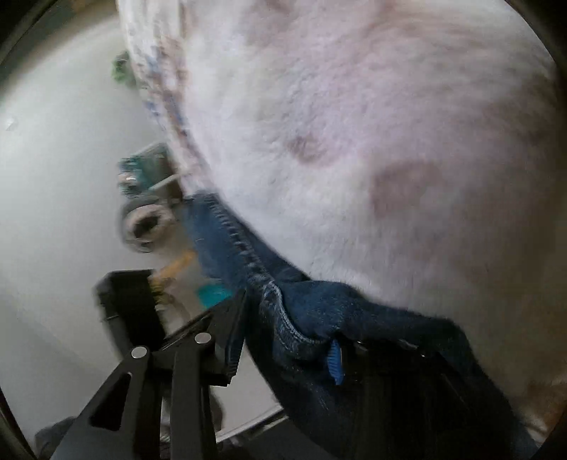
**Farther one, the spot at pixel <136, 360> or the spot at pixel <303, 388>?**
the spot at pixel <303, 388>

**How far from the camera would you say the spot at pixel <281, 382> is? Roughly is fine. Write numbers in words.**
ten centimetres

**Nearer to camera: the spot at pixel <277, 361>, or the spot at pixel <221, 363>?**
the spot at pixel <221, 363>

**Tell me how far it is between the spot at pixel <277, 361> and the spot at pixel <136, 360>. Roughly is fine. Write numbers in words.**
seven centimetres

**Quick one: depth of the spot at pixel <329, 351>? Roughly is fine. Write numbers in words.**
eight centimetres

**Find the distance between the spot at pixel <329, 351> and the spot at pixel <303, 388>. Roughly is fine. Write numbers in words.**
three centimetres

